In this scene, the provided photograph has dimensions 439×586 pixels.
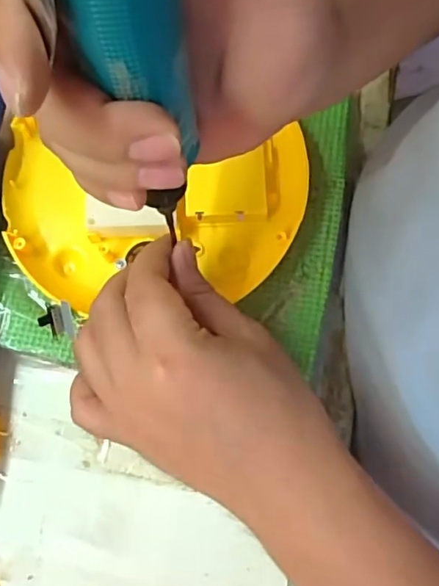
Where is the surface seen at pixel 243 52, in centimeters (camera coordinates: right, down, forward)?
(0.6, -7.7, 16.7)

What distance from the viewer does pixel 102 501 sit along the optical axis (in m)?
0.318

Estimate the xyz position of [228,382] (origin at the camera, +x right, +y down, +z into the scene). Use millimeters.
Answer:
(1, 35, 222)

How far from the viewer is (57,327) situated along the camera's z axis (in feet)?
0.985

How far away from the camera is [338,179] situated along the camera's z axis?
0.349 metres

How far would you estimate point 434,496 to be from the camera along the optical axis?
0.995 ft

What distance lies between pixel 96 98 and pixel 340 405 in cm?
24.6

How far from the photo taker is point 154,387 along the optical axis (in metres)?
0.222

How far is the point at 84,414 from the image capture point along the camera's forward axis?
0.264 metres

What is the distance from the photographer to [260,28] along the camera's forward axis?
0.159m

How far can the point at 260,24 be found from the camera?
0.519ft

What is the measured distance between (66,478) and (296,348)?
0.158 metres

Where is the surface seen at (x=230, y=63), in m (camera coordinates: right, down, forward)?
(0.002, -0.076, 0.172)

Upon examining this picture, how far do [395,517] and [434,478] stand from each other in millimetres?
73

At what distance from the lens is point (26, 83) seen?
125 millimetres
